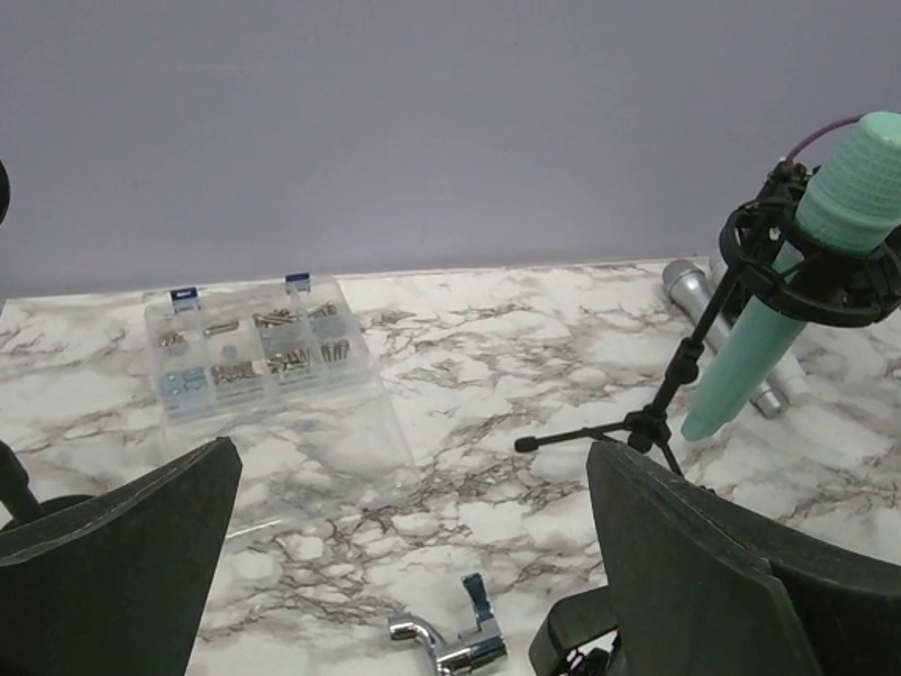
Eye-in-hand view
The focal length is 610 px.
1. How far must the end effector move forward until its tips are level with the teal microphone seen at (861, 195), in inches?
6.4in.
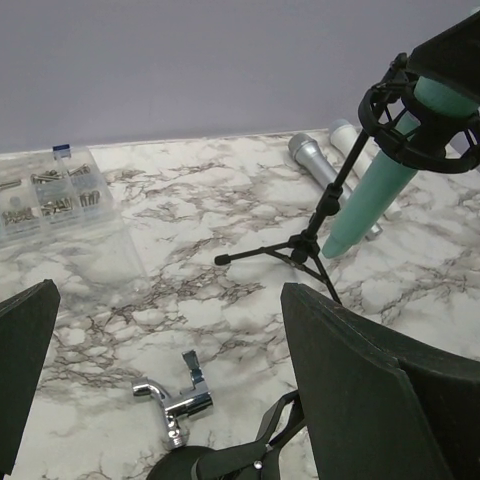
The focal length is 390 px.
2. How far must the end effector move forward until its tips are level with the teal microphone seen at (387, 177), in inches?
6.4in.
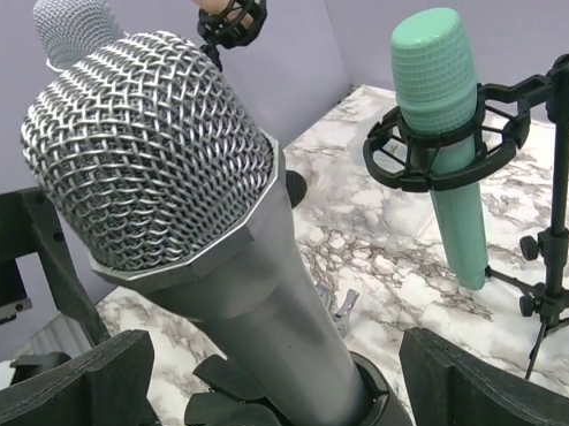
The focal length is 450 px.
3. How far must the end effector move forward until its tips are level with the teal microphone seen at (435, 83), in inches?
6.0in.
